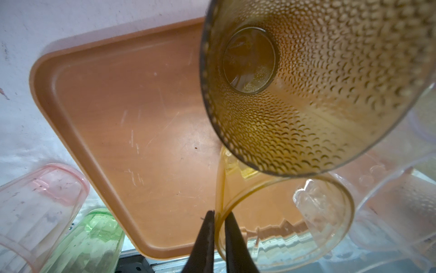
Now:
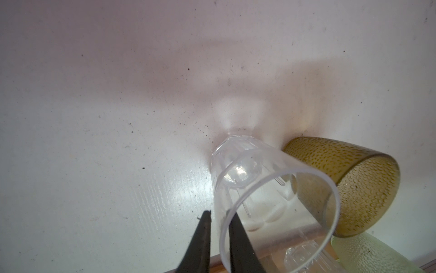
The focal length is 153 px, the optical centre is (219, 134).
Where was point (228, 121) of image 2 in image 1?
out of view
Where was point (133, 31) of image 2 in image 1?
out of view
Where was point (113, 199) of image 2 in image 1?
out of view
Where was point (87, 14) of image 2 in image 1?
out of view
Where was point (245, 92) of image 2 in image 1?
out of view
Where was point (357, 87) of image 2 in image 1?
out of view
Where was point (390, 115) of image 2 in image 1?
out of view
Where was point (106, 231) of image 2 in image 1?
out of view
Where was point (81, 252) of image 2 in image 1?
out of view
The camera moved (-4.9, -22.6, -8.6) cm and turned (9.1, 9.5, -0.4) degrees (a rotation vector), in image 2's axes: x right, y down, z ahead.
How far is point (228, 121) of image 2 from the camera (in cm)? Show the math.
In image 1: out of view, so can't triangulate
Depth ≈ 16.1 cm
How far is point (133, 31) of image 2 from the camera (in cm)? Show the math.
In image 1: out of view, so can't triangulate
Depth ≈ 12.2 cm
